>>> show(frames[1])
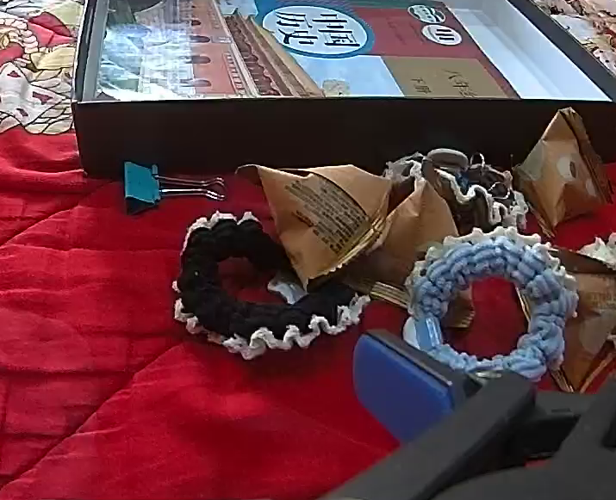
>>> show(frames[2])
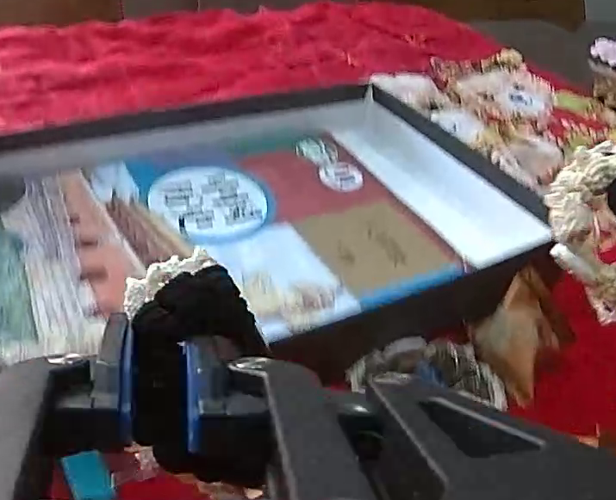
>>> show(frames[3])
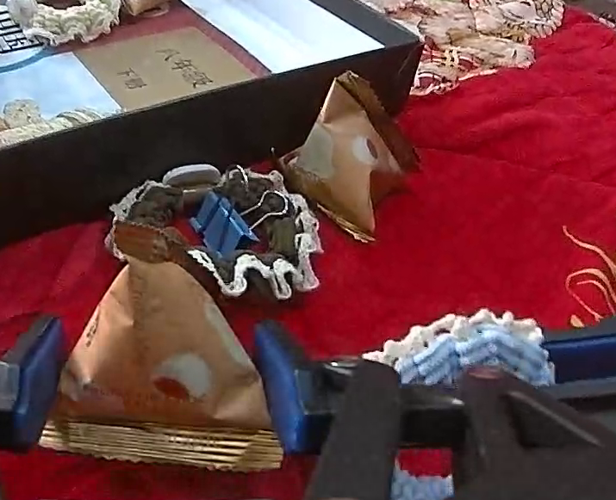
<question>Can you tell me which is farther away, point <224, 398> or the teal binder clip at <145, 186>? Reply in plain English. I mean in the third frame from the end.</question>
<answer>the teal binder clip at <145, 186></answer>
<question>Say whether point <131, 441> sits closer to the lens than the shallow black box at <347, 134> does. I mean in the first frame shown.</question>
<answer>yes</answer>
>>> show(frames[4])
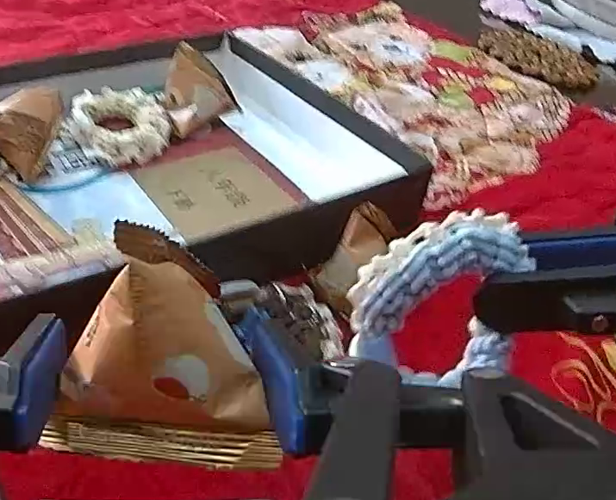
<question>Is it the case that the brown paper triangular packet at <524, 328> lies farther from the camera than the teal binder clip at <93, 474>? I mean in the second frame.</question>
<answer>yes</answer>
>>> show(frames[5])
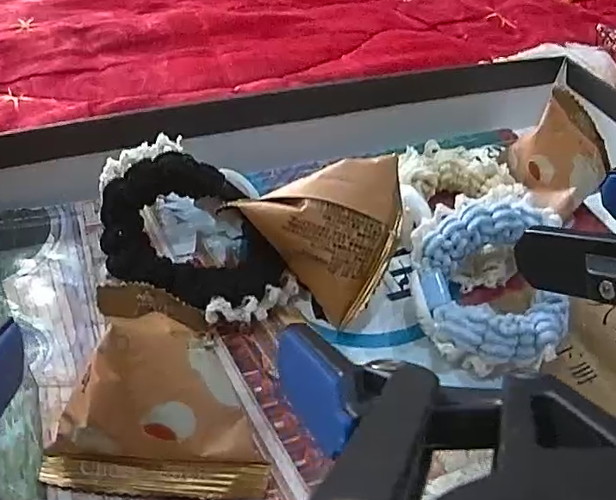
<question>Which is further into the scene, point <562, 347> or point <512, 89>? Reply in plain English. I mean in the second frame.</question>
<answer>Point <512, 89> is deeper.</answer>
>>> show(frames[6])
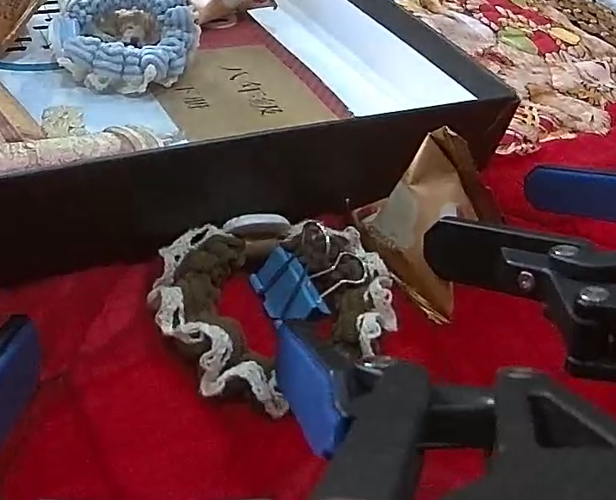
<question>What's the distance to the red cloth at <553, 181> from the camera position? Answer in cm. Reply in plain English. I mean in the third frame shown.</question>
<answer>The depth is 30.6 centimetres.</answer>
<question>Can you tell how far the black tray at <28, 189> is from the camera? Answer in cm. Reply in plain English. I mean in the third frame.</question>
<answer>About 19.6 centimetres.</answer>
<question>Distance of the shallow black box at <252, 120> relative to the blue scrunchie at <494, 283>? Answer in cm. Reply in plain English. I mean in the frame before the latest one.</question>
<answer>It's about 11.5 centimetres.</answer>
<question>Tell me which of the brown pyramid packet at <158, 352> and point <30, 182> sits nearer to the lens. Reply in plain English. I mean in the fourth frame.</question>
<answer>The closer one is the brown pyramid packet at <158, 352>.</answer>
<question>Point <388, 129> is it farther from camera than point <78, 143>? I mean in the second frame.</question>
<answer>yes</answer>
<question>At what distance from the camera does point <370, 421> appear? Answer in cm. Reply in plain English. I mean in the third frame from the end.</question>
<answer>It's 9.0 centimetres away.</answer>
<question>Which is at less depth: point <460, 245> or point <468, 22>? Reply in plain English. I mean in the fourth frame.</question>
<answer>The closer one is point <460, 245>.</answer>
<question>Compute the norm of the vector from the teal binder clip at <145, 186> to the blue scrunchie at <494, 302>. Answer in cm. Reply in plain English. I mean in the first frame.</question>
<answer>That's roughly 16.4 centimetres.</answer>
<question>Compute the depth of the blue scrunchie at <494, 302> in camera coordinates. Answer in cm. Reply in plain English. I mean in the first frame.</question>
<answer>Around 26.9 centimetres.</answer>
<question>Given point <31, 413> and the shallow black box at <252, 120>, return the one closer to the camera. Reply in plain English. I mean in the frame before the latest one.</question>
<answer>Point <31, 413>, it seems.</answer>
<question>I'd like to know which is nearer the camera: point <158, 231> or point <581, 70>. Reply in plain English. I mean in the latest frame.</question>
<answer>Point <158, 231> sits closer.</answer>
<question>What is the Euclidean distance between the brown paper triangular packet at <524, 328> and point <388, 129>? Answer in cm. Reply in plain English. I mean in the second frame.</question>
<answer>Roughly 23.1 centimetres.</answer>
